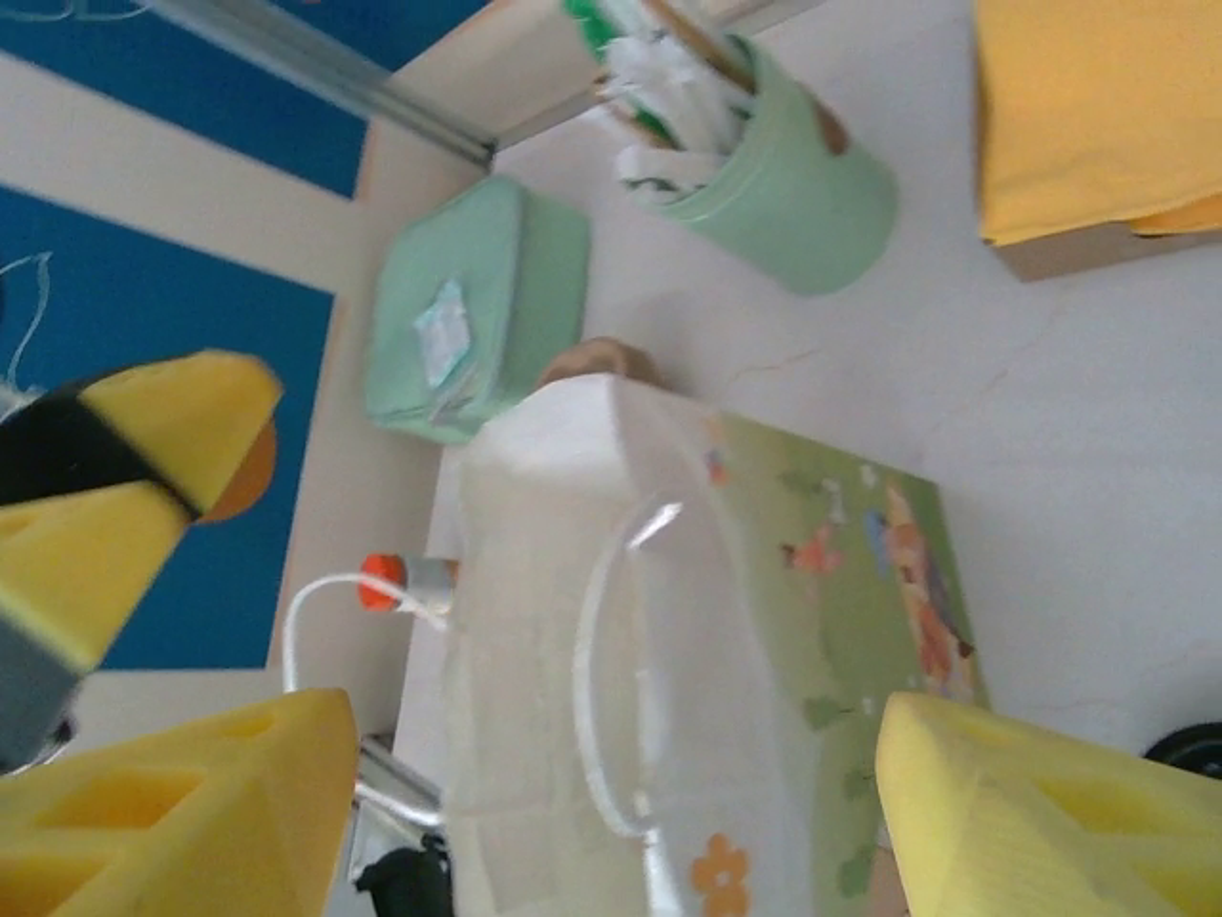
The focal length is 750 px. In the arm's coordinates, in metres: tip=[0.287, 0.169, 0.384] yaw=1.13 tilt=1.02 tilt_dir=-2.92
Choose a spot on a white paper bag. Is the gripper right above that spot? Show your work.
White paper bag: pixel (711, 673)
Spot straight below the gripper: (1175, 688)
Gap right in the picture: about -0.090 m
Gap up in the picture: about 0.005 m
Picture right, in the arm's axes = (cos(yaw), sin(yaw)) = (cos(1.13), sin(1.13)) = (0.427, 0.904)
Picture up, in the arm's axes = (-sin(yaw), cos(yaw)) = (-0.904, 0.427)
Move = gap right * picture right + gap up * picture up = -0.090 * (0.427, 0.904) + 0.005 * (-0.904, 0.427) = (-0.043, -0.079) m
New position = tip + move = (0.287, 0.169) + (-0.043, -0.079) = (0.244, 0.090) m
Length of the move = sqrt((-0.043)^2 + (-0.079)^2) = 0.090 m
Lined up (within 0.02 m)? 0.090 >= 0.02, so no
